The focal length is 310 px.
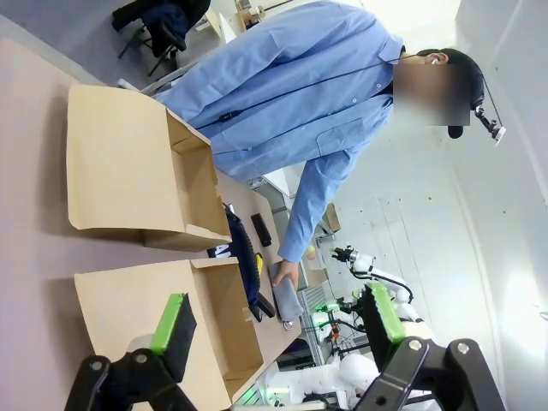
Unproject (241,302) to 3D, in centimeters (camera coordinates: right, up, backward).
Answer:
(-6.6, -18.7, -60.8)

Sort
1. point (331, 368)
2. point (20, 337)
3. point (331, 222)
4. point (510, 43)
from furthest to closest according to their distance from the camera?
point (331, 222) > point (510, 43) > point (331, 368) > point (20, 337)

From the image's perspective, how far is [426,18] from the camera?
7.696 feet

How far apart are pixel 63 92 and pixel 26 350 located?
0.367 metres

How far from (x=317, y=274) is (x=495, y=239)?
2036 mm

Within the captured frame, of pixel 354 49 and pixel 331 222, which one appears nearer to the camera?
pixel 354 49

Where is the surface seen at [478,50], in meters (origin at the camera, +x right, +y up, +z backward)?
(1.817, 1.415, -2.075)

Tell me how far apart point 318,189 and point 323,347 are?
1.540m

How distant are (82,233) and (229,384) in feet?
1.160

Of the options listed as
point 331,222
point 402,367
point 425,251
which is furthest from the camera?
point 425,251

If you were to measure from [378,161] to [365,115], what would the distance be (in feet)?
10.006

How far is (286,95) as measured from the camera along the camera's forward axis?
28.11 inches

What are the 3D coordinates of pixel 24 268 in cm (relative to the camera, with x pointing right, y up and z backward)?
(-27.4, -6.4, -25.8)

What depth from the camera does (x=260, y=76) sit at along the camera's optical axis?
68.2 cm

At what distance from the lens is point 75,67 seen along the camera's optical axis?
133.5 cm

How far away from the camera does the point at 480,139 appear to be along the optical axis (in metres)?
2.563

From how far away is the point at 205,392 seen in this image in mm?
379

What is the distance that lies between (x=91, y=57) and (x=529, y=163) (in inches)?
128.70

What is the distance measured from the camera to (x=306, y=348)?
83.12 inches

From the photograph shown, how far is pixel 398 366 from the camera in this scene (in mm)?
80

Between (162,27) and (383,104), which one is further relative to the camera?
(162,27)

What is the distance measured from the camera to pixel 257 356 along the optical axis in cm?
58.7

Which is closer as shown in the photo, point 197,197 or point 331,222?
point 197,197
